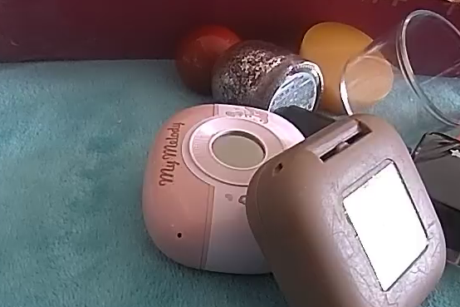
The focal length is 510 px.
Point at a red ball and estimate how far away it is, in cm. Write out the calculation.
Location: (206, 50)
Opposite edges: (184, 84), (220, 25)
Apparent size = sqrt((220 - 184)^2 + (84 - 25)^2) = 69 px
True size ≈ 2.5 cm
Distance = focal length * true size / apparent size = 510 * 2.5 / 69 = 18.5 cm
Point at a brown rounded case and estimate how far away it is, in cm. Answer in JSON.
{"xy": [347, 237], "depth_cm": 10.0}
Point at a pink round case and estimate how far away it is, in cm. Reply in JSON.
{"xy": [214, 195], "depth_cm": 11.7}
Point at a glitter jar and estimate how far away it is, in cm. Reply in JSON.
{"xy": [264, 79], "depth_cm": 15.6}
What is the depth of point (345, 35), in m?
0.175
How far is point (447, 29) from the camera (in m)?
0.176
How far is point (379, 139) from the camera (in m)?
0.112
